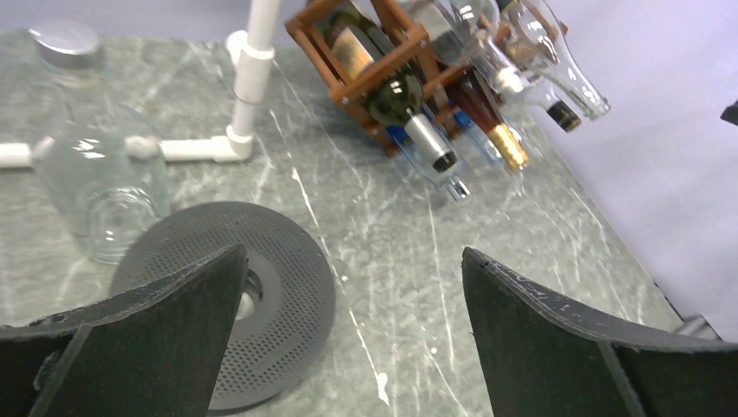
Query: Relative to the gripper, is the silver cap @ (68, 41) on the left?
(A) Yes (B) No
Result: A
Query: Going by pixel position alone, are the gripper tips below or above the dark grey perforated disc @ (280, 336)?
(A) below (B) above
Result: B
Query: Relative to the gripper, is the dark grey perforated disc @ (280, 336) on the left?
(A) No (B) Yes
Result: B
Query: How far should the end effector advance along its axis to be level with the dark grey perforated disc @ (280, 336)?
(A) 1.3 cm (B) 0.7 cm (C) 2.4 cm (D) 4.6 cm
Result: D
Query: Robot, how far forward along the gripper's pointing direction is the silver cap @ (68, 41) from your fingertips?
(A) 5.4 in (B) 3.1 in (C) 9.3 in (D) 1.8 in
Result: A
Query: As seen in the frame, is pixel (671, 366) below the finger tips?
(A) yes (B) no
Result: A
